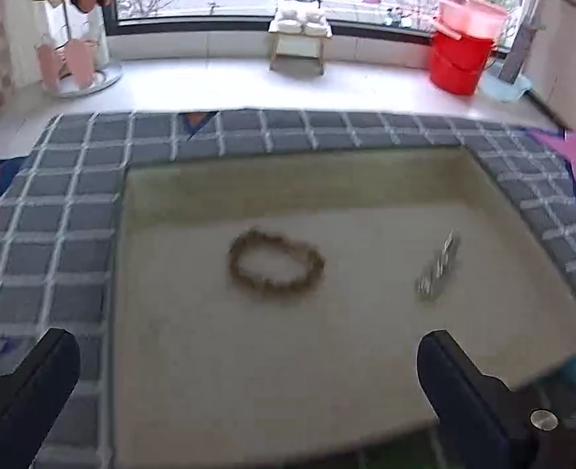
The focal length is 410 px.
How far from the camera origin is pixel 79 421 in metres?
0.176

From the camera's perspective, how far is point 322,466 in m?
0.179

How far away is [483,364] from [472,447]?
0.170 metres

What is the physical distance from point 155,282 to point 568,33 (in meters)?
2.138

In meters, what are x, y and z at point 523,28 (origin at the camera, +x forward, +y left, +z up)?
(1.645, -1.244, 1.023)

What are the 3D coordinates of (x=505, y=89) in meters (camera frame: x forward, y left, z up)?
(1.761, -1.122, 0.710)

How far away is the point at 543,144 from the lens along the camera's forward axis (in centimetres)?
43.0

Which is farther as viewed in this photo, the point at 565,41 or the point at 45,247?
the point at 565,41

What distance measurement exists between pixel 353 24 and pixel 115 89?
1.166 meters

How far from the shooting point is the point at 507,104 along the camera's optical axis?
178.6 centimetres

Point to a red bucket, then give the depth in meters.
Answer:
(462, 53), 1.620 meters

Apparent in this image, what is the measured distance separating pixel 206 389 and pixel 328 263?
0.374 feet

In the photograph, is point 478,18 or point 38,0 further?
point 478,18

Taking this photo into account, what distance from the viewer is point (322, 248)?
0.275m

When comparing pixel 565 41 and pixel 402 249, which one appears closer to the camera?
pixel 402 249

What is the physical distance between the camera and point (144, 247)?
0.858 ft

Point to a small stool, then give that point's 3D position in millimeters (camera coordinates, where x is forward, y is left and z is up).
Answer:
(299, 39), at (1684, -68, 870)

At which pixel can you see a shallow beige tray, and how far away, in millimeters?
(309, 416), 195 millimeters

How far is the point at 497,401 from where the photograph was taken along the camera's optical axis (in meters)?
0.075

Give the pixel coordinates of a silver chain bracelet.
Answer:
[437,269]

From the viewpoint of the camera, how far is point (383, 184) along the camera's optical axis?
32.3cm

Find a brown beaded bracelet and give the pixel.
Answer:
(276, 260)
